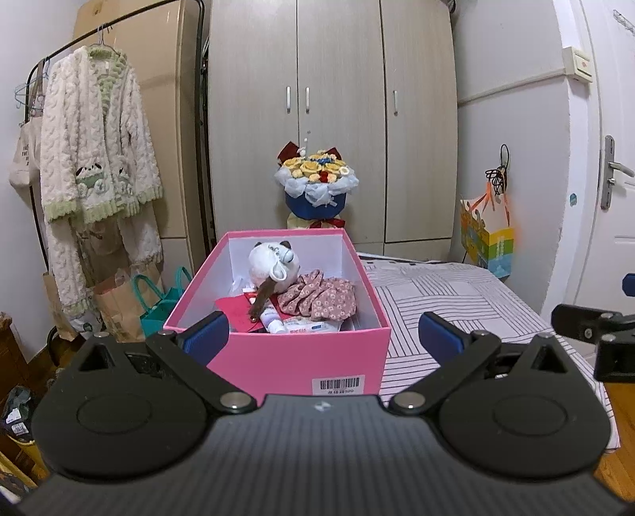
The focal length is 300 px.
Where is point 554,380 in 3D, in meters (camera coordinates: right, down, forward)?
(0.062, 0.036, 0.053)

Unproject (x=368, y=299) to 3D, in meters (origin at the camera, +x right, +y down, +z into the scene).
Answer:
(0.053, 0.060, 0.318)

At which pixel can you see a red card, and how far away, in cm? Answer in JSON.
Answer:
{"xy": [234, 314], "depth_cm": 37.2}

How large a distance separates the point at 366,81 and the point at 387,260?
0.78 m

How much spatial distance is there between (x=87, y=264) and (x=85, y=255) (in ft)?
0.15

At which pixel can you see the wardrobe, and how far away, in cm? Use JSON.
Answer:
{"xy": [333, 99], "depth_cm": 105.9}

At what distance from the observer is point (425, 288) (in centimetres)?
52.9

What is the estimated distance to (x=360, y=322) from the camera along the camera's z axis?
14.42 inches

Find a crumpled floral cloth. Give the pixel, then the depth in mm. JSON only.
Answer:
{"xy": [318, 298], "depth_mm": 376}

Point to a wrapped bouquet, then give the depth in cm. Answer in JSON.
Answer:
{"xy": [316, 187], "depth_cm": 87.7}

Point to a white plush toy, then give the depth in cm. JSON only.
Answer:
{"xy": [274, 262], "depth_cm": 39.3}

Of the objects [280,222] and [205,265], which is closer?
[205,265]

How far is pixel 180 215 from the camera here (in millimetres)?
1232

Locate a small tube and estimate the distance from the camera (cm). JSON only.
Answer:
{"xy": [272, 320], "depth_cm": 33.6}

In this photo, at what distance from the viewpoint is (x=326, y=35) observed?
96.8cm

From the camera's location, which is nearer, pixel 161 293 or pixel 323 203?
pixel 323 203

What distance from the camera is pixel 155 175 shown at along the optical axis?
41.35 inches

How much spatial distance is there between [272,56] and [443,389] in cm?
121.0

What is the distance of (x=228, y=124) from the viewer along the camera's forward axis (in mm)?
1037

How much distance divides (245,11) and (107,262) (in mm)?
1326

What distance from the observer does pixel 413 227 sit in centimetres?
126.8

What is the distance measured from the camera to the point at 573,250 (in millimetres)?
628

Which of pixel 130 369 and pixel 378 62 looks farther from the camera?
pixel 378 62
